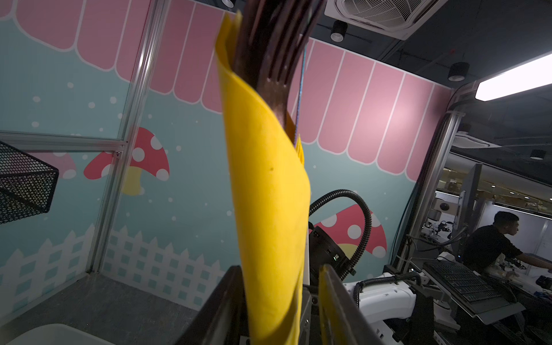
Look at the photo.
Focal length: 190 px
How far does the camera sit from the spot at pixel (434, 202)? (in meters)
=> approx. 0.63m
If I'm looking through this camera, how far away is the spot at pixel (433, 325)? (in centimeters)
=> approx. 37cm
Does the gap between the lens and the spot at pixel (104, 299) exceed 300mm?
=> yep
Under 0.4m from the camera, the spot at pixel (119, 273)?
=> nope
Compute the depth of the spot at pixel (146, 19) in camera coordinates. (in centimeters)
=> approx. 63cm
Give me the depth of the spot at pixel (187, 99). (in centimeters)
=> approx. 67cm
